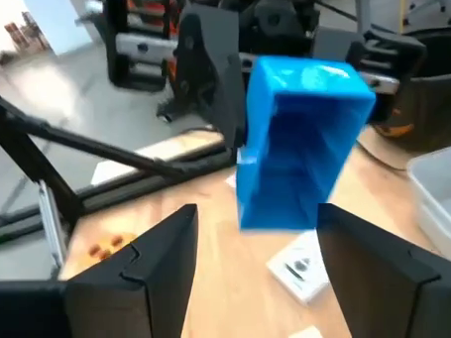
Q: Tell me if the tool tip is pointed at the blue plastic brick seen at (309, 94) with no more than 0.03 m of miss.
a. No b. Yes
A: a
